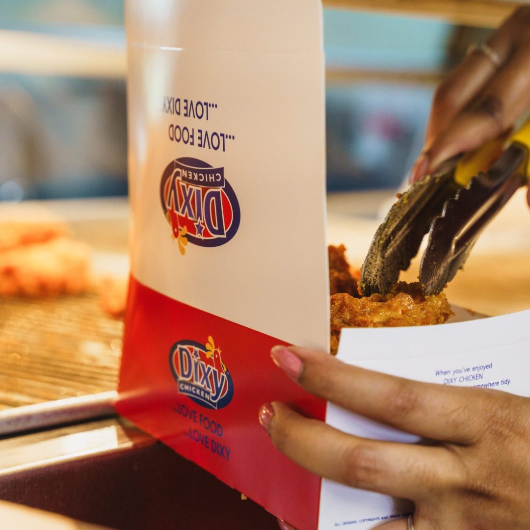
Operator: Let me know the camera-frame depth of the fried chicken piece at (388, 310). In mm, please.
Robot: About 382 mm
